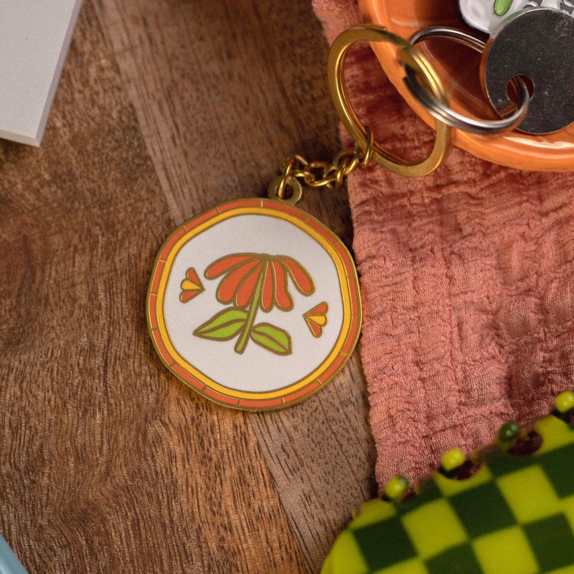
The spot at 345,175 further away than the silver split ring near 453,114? Yes.
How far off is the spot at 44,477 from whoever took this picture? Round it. Roughly 6 inches.
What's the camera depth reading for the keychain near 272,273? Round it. Roughly 7 inches.
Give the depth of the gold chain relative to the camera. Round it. Roughly 7 inches.
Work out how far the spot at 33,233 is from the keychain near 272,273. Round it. Roughly 2 inches.
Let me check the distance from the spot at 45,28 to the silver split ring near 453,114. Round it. Roughly 3 inches.
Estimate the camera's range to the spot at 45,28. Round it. Roughly 7 inches.
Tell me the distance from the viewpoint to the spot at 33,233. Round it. Roughly 7 inches.
